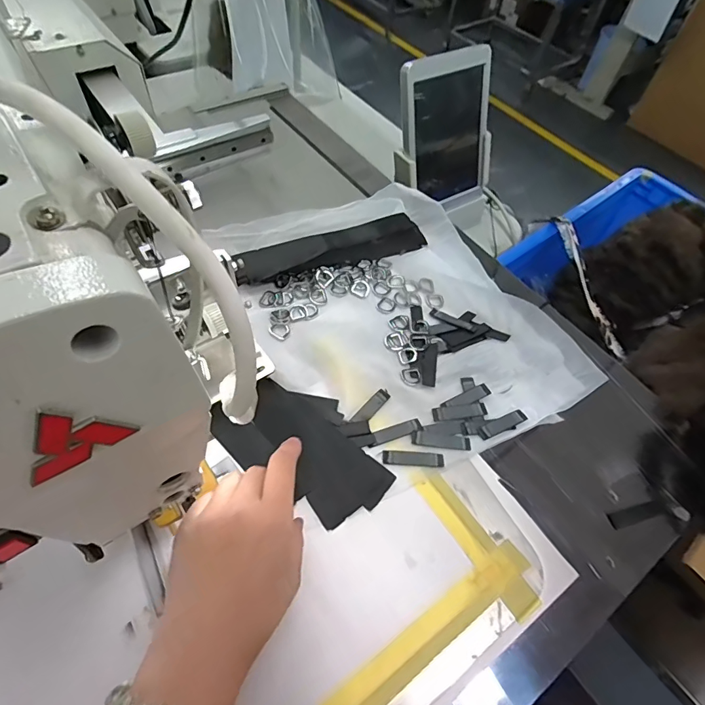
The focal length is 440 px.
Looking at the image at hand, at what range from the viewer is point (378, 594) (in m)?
0.324

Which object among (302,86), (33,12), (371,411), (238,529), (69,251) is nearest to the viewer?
(69,251)

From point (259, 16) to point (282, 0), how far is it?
0.061 meters

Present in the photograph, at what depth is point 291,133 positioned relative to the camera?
64.1 centimetres

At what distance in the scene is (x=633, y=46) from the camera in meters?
2.027

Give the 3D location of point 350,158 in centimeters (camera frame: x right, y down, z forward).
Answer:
(-0.2, -27.3, 62.8)

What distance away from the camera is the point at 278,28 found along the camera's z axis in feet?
2.671

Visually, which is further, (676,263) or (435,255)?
(676,263)

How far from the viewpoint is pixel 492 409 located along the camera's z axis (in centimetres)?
40.8

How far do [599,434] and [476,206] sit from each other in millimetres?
410

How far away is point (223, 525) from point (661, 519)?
0.352 meters

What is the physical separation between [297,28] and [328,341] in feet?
2.448

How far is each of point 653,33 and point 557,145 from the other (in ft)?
1.914

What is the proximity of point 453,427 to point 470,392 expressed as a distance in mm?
42

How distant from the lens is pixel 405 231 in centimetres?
51.9

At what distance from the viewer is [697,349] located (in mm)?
453

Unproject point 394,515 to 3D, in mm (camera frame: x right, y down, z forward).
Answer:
(33, 128, 351)

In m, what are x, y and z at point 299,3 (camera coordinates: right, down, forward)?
(-0.098, -0.646, 0.824)

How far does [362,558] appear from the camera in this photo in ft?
1.098

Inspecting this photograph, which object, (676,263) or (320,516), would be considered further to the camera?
(676,263)

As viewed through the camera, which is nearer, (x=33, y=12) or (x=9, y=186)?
(x=9, y=186)

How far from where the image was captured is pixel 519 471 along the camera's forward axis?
0.382m

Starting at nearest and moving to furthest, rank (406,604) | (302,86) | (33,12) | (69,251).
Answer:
(69,251), (406,604), (33,12), (302,86)
